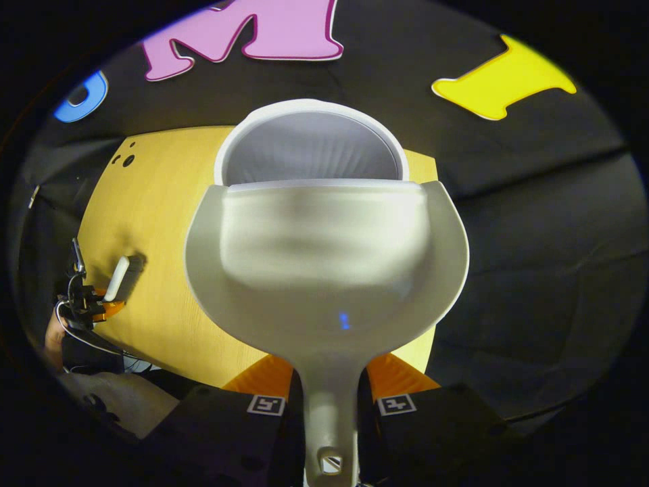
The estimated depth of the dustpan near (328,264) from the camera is 165 mm.
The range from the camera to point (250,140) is 263 mm.
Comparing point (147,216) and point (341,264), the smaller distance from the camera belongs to point (341,264).
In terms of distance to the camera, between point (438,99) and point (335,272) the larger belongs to point (438,99).
